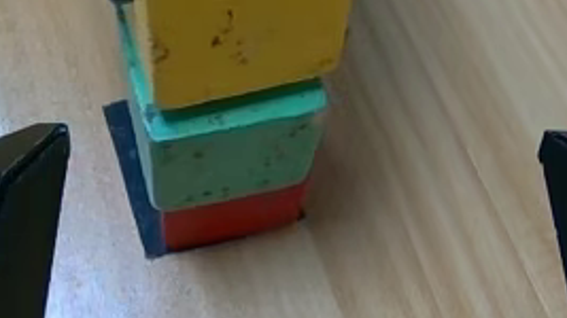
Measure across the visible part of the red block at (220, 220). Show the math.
True span ≈ 4.0 cm
Edge pixels: (162, 235), (304, 199)
Apparent span = √((304 - 162)² + (235 - 199)²) = 146 px
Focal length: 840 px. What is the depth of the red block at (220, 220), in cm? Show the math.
Depth = focal length × true span / apparent span = 840 × 4.0 / 146 = 23.0 cm
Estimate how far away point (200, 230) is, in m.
0.230
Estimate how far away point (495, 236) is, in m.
0.245
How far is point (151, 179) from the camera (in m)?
0.199
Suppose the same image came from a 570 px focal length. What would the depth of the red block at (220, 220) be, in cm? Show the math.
Depth = focal length × true span / apparent span = 570 × 4.0 / 146 = 15.6 cm
